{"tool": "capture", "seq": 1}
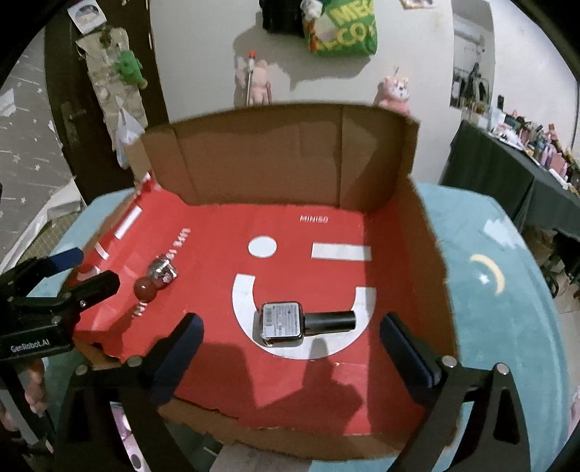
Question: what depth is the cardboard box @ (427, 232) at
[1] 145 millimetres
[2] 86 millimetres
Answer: 1

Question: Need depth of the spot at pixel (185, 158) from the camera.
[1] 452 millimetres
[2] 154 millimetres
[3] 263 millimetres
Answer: 3

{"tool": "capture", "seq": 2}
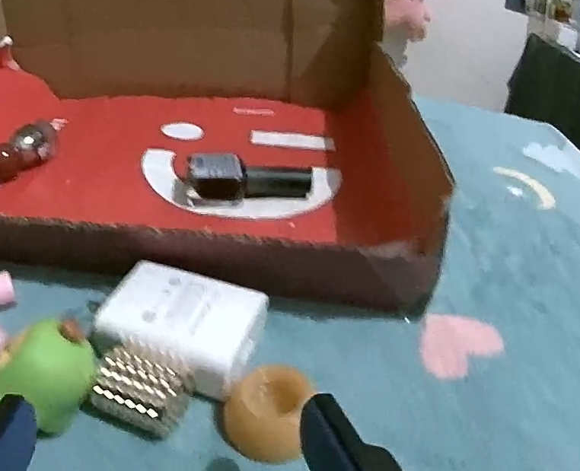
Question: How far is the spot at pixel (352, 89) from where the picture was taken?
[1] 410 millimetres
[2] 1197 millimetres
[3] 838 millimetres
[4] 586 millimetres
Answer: 1

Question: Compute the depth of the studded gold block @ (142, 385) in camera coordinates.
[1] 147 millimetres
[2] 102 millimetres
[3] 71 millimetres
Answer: 1

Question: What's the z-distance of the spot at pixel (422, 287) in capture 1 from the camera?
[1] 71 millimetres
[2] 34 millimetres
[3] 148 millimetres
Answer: 3

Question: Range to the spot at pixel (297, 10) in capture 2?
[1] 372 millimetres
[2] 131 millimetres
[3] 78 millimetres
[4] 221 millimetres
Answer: 1

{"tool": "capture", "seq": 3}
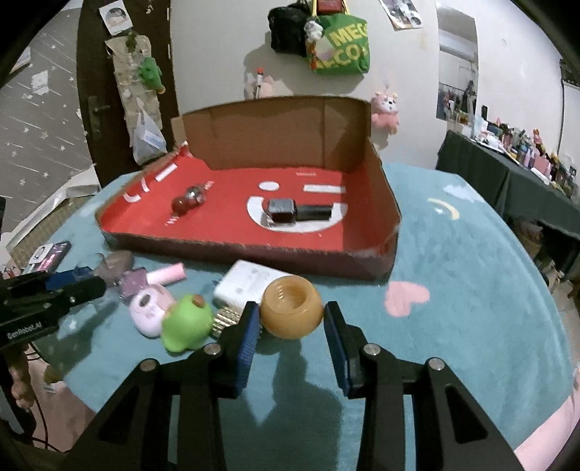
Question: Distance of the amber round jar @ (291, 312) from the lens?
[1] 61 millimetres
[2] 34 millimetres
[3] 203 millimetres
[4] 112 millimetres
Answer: 4

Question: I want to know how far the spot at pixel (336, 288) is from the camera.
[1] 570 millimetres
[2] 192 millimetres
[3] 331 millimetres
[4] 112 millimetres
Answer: 2

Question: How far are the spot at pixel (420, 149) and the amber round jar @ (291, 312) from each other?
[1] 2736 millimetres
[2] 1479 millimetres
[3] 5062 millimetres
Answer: 2

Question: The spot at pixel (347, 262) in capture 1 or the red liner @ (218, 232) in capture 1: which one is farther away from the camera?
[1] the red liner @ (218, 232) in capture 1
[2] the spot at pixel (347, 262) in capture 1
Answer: 1

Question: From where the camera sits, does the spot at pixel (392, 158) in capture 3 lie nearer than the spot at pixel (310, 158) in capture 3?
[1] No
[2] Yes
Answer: 1

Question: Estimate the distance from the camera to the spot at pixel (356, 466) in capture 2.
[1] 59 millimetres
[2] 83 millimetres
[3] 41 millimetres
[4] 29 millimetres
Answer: 2

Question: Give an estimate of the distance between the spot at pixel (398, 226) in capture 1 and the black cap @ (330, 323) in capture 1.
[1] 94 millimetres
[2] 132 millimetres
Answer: 2

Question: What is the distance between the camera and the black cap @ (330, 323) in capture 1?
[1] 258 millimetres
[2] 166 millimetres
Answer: 2

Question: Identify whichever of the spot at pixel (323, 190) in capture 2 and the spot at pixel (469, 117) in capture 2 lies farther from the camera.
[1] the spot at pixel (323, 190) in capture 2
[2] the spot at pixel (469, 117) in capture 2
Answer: 2

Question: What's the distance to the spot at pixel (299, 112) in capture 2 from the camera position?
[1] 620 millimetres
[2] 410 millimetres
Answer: 2

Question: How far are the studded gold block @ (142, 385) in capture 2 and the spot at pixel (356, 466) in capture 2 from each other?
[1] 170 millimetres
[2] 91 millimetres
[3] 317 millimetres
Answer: 2

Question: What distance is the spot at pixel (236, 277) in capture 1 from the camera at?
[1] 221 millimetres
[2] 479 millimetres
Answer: 1

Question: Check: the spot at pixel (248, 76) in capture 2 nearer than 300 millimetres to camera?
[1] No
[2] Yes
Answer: 1

